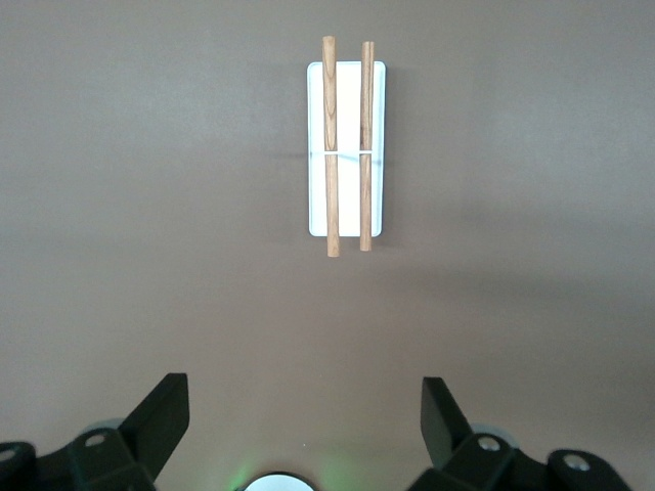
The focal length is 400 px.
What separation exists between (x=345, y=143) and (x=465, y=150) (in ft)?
0.560

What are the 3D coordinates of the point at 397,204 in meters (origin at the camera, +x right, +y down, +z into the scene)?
(0.098, -0.067, 0.584)

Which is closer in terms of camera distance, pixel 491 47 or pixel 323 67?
pixel 323 67

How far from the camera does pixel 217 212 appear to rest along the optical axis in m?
0.598

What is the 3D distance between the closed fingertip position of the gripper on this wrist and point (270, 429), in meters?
0.581

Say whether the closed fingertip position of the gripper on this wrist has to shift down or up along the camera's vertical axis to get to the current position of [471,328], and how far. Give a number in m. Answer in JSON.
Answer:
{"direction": "down", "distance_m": 0.062}

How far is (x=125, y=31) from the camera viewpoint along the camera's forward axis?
544 millimetres

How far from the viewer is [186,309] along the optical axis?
0.637 meters

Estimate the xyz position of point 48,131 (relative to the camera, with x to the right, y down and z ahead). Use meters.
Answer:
(-0.416, -0.175, 0.580)

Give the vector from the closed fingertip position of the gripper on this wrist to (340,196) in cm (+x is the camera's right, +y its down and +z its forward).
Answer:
(2.4, -13.9, 41.2)

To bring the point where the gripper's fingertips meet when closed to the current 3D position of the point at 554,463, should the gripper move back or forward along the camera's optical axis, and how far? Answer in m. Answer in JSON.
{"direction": "back", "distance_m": 0.066}

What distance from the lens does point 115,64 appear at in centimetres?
55.5

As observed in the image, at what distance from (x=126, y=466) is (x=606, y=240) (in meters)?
0.672

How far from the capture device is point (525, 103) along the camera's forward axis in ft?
1.785

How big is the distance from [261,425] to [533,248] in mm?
529

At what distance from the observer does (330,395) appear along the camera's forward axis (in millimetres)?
661

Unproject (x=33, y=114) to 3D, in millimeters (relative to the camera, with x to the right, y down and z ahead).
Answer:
(-435, -199, 575)

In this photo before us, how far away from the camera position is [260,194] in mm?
589

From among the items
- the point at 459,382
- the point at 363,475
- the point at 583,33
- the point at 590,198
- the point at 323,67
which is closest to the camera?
the point at 323,67

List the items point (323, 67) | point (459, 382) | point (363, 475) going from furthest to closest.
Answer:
point (363, 475) → point (459, 382) → point (323, 67)

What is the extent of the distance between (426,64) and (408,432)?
57.8 cm

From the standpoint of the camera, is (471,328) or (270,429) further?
(270,429)

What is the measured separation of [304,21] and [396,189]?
0.856ft

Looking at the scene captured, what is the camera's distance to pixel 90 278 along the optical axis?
2.071 feet

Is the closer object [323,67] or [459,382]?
[323,67]

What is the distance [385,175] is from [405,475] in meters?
0.519

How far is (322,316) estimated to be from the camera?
62.9cm
